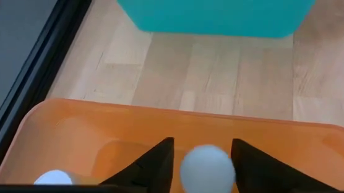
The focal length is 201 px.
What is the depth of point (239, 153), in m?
0.091
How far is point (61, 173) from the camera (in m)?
0.103
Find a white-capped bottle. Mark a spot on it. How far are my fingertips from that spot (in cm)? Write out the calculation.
Where the fingertips would meet: at (204, 148), depth ≈ 11.0 cm
White-capped bottle: at (207, 174), depth ≈ 9.1 cm
Ahead = object depth − fingertip depth = 9.1 − 11.0 = -1.9 cm
Right of the fingertips ≈ 0.0 cm
Down from the fingertips ≈ 0.9 cm
Straight-line distance = √(ahead² + right² + down²) = √((-1.9)² + 0.0² + 0.9²) = 2.1 cm
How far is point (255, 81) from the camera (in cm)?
17.4
